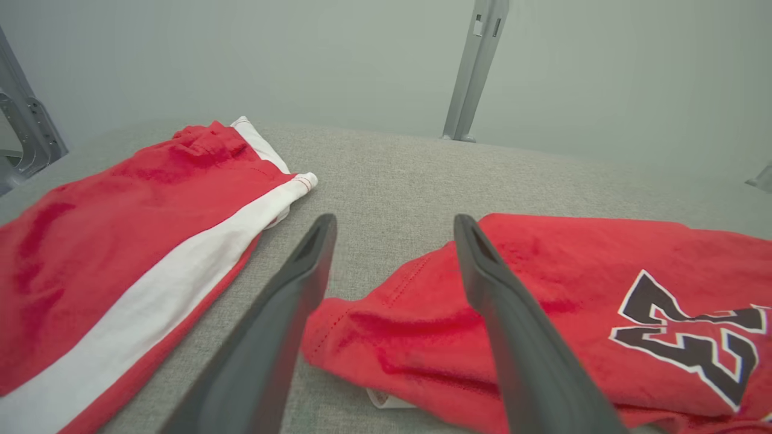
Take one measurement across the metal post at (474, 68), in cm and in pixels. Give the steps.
True size ≈ 6.8 cm
Endpoints: (459, 65), (488, 72)
Apparent size = √((488 - 459)² + (72 - 65)²) = 30 px
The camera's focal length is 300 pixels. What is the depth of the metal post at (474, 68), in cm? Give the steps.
Distance from the camera = focal length · true size / apparent size = 300 · 6.8 / 30 = 68.0 cm
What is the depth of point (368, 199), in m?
0.271
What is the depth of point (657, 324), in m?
0.189
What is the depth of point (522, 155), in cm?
41.0
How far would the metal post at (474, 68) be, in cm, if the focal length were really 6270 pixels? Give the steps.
Distance from the camera = focal length · true size / apparent size = 6270 · 6.8 / 30 = 1421.2 cm
